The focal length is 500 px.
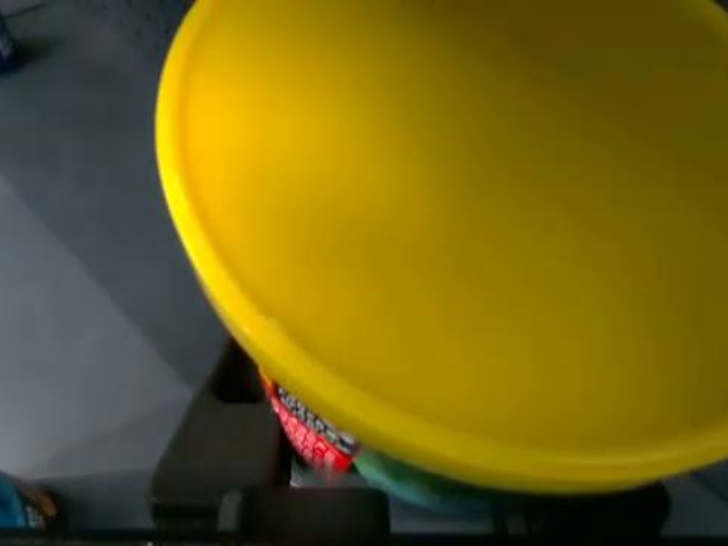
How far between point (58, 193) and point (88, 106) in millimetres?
93

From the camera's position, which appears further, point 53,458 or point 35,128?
point 35,128

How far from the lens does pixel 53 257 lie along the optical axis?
0.962 ft

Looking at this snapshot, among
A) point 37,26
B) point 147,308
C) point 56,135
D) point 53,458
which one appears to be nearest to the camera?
point 53,458

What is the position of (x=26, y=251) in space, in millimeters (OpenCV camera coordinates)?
(-206, -13, 293)

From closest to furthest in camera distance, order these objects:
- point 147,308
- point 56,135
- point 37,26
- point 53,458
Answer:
1. point 53,458
2. point 147,308
3. point 56,135
4. point 37,26

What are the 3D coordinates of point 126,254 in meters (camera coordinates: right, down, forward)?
(-0.148, -0.012, 0.301)

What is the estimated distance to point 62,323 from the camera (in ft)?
0.883

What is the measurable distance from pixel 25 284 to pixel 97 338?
0.060 m

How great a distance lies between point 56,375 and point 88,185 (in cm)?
13.9

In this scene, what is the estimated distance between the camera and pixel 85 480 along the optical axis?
226mm

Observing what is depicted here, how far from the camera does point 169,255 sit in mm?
305

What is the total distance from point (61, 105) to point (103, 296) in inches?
7.45

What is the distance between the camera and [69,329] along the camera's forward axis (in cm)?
26.7

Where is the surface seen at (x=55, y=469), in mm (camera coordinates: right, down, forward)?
(-145, 93, 226)

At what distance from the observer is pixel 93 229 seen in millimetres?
309

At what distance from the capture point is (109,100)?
383 millimetres

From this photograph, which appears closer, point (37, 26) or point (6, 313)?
point (6, 313)

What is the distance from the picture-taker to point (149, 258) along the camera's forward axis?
0.302 m

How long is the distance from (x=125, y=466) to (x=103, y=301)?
98 mm

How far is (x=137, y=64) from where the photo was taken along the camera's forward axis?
1.363 ft

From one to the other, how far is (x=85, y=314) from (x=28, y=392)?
0.161 feet

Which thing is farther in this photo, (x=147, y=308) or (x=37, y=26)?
(x=37, y=26)
